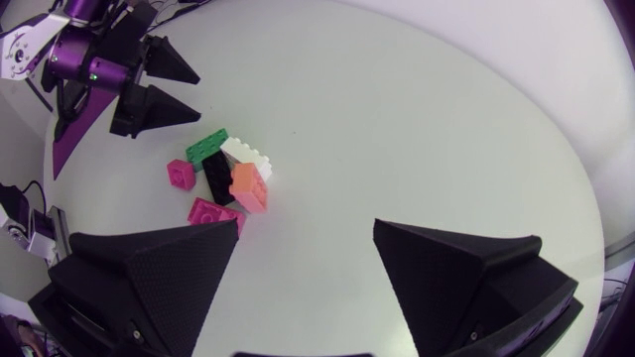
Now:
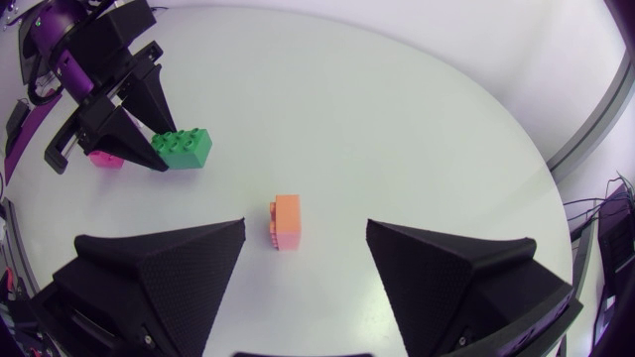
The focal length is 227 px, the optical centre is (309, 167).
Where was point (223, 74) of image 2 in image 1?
[370, 121]
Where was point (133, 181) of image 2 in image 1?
[262, 267]
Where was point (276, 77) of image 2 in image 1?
[432, 141]
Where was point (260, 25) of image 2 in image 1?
[391, 43]
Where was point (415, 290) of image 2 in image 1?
on the gripper
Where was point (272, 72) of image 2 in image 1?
[426, 132]
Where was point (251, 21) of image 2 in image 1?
[378, 33]
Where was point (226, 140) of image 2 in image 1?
hidden
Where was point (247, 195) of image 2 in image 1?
hidden
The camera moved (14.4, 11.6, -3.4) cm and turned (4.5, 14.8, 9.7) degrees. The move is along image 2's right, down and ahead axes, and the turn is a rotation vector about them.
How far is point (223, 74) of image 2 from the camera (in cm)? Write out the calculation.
In image 1: (370, 121)
Lens distortion: too large to triangulate
Estimated depth ~ 35.4 cm
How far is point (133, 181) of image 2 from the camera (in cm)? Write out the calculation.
In image 1: (262, 267)
Lens distortion: too large to triangulate
Estimated depth ~ 22.8 cm
